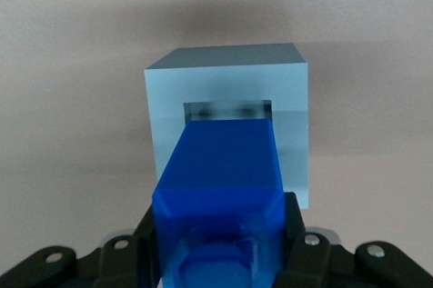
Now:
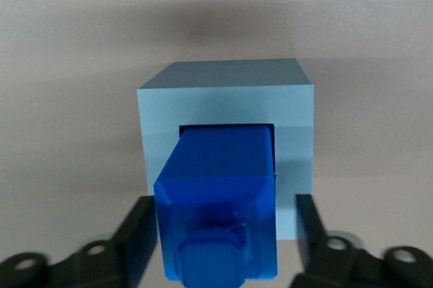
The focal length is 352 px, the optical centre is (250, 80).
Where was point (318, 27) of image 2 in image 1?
[314, 13]
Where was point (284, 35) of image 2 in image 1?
[281, 21]
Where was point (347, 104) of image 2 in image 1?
[343, 86]
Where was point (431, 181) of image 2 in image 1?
[423, 158]
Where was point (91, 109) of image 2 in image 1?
[100, 94]
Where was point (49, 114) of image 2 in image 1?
[61, 99]
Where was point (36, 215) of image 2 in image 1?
[51, 196]
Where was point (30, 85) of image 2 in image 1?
[42, 73]
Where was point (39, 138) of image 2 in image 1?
[52, 123]
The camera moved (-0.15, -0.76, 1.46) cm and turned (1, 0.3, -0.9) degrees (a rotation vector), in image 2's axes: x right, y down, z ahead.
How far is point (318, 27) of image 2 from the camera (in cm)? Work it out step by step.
Same point in image 1: (314, 13)
Lens distortion: small
Without the rotation = (314, 13) rotated by (-1, -0.3, 0.9) degrees = (313, 20)
Disparity in y = 20 - 27 = -7 px, too small to triangulate
Depth ≈ 24.8 cm
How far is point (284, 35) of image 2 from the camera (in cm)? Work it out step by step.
Same point in image 1: (281, 21)
Lens distortion: small
Without the rotation = (281, 21) rotated by (-1, -0.3, 0.9) degrees = (280, 28)
Disparity in y = 28 - 35 = -7 px, too small to triangulate
Depth ≈ 25.0 cm
